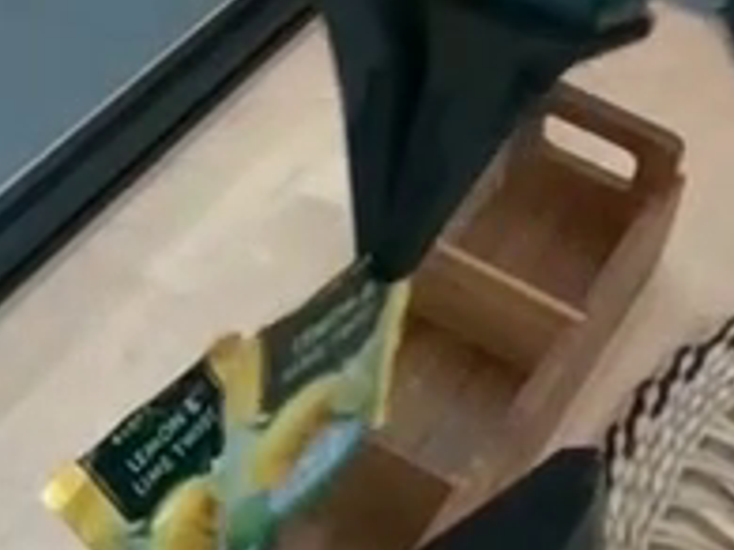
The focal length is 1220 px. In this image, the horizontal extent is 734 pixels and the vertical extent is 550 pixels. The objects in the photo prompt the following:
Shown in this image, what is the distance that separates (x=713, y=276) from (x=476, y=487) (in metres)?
0.169

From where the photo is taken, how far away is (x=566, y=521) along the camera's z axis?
0.089 metres

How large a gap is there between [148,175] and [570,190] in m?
0.164

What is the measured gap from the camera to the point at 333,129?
529 mm

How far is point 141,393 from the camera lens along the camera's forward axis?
0.442 meters

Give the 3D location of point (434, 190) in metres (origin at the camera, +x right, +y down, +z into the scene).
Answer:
(0.015, -0.018, 0.267)

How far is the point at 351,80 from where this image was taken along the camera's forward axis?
0.265 metres

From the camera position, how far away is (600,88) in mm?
554

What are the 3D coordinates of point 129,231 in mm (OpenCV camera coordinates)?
(-85, -16, 490)

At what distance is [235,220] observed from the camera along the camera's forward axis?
0.495m

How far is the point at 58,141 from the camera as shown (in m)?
0.497

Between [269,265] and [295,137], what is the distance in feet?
0.225

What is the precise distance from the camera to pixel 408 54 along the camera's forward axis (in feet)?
0.840

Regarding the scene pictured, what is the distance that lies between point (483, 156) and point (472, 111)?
0.43 inches

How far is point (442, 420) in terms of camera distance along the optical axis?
1.408ft

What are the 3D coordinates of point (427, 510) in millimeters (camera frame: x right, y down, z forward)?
(20, 73, 384)
